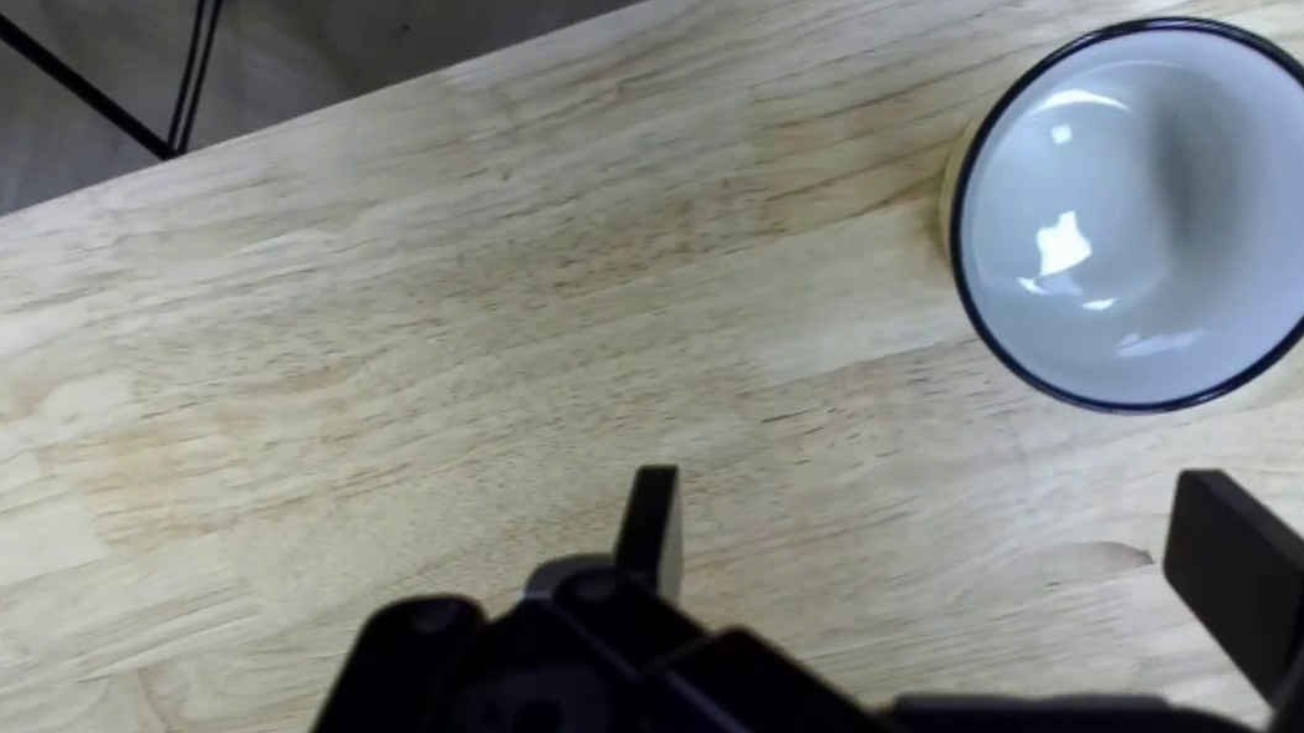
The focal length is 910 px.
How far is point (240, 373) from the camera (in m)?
0.350
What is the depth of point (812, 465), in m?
0.339
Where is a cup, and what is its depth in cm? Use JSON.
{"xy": [1152, 219], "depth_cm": 29.8}
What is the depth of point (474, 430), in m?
0.348
